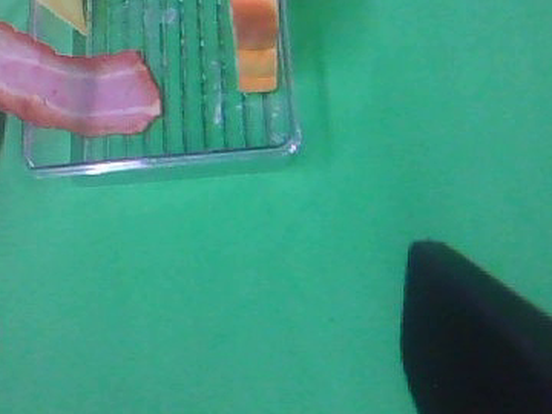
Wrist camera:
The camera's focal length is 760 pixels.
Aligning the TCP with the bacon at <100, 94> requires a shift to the left.
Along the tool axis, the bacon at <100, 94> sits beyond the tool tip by 0.299 meters.
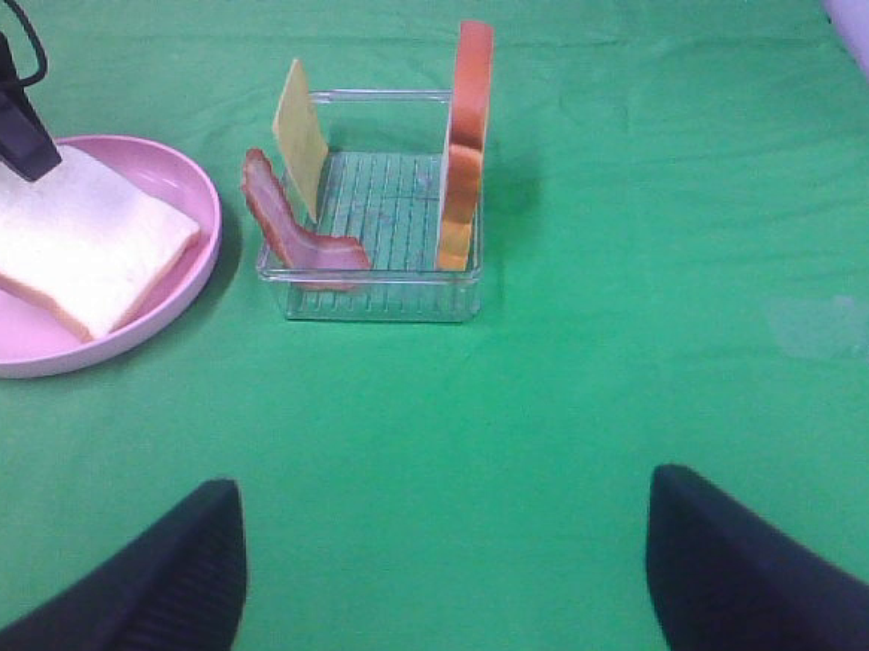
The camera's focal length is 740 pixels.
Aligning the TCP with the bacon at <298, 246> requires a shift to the left.
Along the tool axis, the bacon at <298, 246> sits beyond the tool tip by 0.378 meters.
